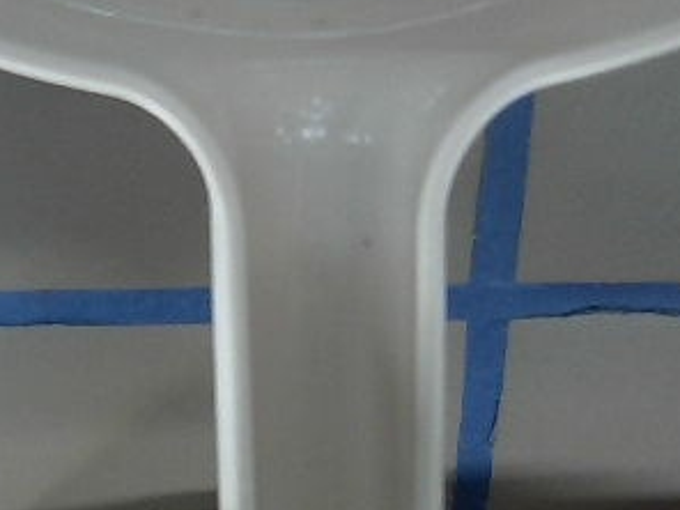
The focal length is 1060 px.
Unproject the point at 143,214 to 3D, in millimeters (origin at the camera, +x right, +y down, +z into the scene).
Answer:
(-44, -9, 239)

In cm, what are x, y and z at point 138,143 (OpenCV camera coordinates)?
(-4.4, -2.4, 23.4)

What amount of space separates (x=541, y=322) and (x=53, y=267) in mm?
115

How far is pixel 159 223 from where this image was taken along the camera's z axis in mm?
240

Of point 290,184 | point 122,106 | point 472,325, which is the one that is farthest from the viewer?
point 472,325

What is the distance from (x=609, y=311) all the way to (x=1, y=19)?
0.163 m

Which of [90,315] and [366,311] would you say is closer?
[366,311]

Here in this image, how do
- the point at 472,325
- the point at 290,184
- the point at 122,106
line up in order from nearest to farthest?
the point at 290,184 → the point at 122,106 → the point at 472,325

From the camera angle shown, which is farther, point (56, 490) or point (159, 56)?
point (56, 490)

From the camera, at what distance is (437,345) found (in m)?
0.143

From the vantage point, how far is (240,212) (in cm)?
14.1

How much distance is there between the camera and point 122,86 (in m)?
0.142

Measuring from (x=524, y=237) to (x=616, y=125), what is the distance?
3.1 cm

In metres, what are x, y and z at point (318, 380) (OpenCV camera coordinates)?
(-0.003, 0.017, 0.142)

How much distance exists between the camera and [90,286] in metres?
0.243

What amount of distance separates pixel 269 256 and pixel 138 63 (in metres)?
0.031

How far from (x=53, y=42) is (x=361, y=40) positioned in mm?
42

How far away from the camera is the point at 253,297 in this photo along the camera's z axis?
0.141m

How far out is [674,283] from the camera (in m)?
0.257

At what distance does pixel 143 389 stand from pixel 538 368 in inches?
3.77

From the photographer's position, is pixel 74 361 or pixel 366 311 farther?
pixel 74 361

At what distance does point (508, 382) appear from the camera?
261 millimetres

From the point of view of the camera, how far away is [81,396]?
251mm
